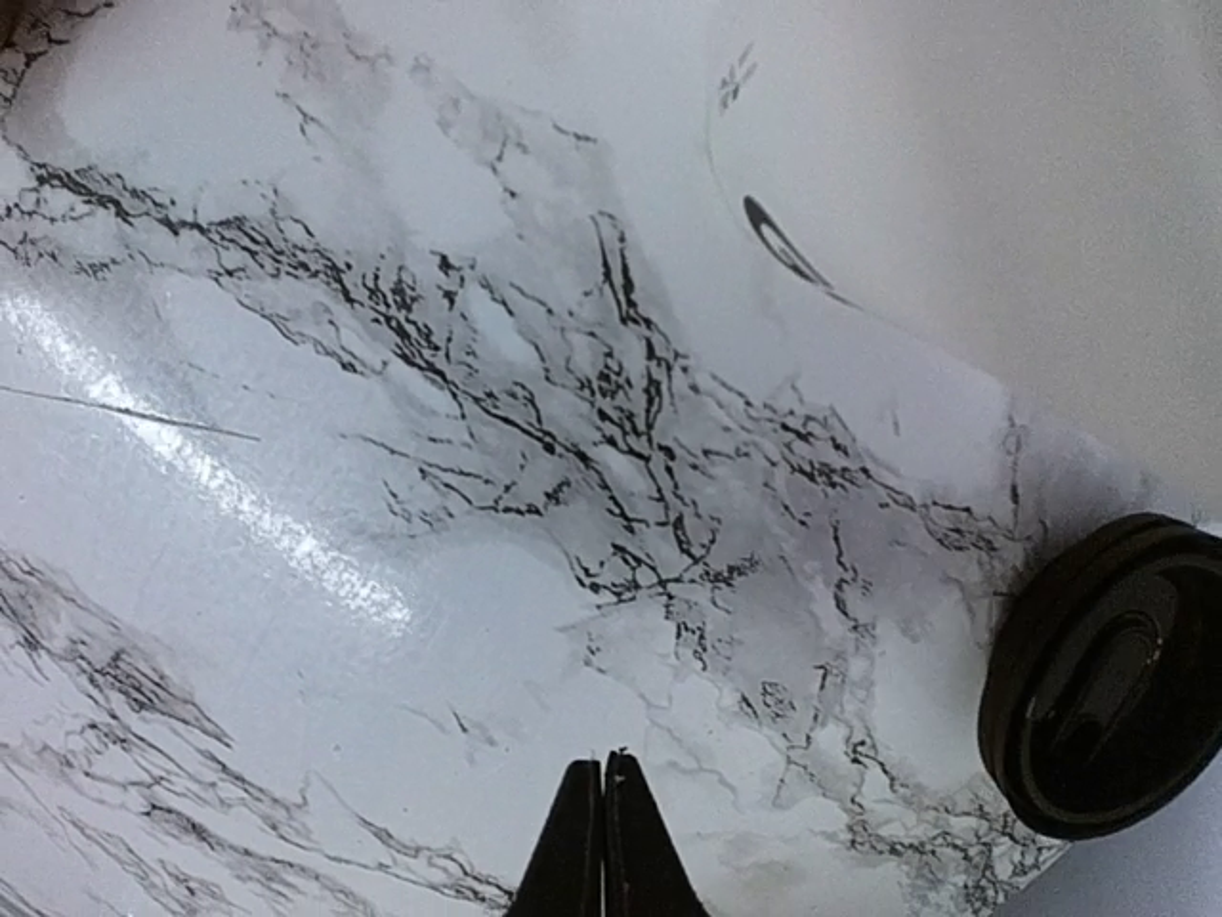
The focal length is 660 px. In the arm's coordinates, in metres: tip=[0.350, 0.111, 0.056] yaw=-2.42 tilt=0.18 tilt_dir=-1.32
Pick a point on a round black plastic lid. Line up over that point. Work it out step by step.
Round black plastic lid: at (1100, 711)
Where the gripper would land: (582, 632)
Offset right in the picture: about 0.145 m
Offset up in the picture: about -0.035 m
Picture right, in the arm's axes = (cos(yaw), sin(yaw)) = (cos(-2.42), sin(-2.42)) = (-0.751, -0.661)
Picture up, in the arm's axes = (-sin(yaw), cos(yaw)) = (0.661, -0.751)
Move = offset right * picture right + offset up * picture up = 0.145 * (-0.751, -0.661) + (-0.035) * (0.661, -0.751) = (-0.132, -0.070) m
Goal = tip + move = (0.350, 0.111) + (-0.132, -0.070) = (0.218, 0.041) m
Length of the move = sqrt((-0.132)^2 + (-0.070)^2) = 0.149 m
Lined up to begin with (within 0.02 m)? 0.149 >= 0.02, so no
